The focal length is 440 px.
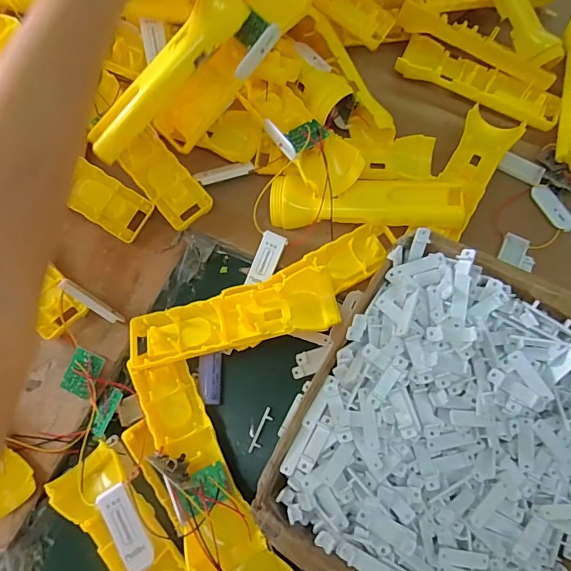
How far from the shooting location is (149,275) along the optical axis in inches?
15.49

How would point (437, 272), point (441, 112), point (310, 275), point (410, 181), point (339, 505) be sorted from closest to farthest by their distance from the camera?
point (339, 505) → point (437, 272) → point (310, 275) → point (410, 181) → point (441, 112)

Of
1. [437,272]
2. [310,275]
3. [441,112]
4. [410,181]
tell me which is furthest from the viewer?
[441,112]

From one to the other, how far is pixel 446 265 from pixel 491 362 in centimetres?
7.1

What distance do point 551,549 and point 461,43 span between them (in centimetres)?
43.2

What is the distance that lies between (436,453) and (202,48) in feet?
1.124

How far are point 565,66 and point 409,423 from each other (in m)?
0.396

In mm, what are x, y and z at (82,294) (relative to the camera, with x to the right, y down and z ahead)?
(-163, 7, 355)

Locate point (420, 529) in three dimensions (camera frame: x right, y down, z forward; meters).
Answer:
(0.084, 0.153, 0.276)

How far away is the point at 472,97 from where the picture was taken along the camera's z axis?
43.0 centimetres

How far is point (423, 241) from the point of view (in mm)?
305

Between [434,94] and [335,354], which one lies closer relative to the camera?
[335,354]

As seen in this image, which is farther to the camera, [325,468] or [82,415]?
[82,415]

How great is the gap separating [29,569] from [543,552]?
358 millimetres

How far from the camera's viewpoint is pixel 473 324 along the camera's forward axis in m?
0.286

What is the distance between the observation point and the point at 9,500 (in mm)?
326

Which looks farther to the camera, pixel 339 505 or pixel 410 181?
pixel 410 181

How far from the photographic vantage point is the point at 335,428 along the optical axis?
0.279 m

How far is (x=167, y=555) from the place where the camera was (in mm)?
316

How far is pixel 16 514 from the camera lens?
32.9 centimetres

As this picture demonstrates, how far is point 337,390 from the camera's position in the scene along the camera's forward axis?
28.7 centimetres

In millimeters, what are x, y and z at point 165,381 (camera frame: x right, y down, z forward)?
(-95, 76, 350)

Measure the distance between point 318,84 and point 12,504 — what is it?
41.7cm
